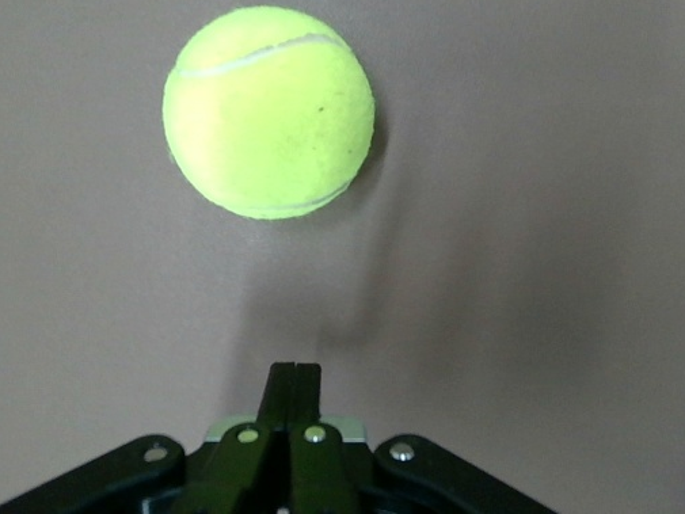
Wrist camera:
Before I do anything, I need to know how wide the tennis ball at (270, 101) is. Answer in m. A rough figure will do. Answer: 0.06 m
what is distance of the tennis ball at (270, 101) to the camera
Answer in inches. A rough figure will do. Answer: 6 in
